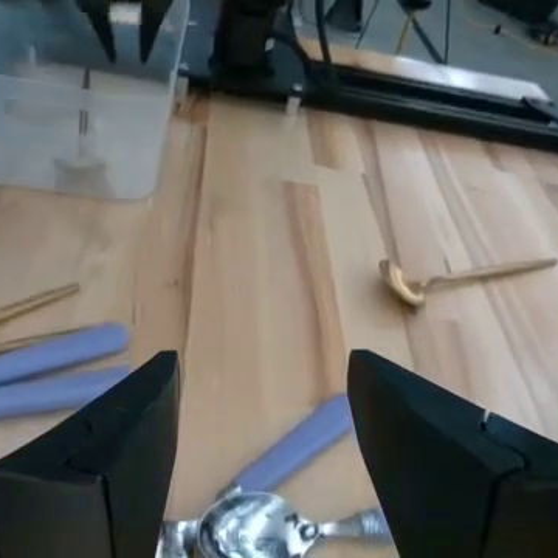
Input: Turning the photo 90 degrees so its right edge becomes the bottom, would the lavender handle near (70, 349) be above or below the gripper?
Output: above
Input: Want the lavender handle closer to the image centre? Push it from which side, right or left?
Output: left
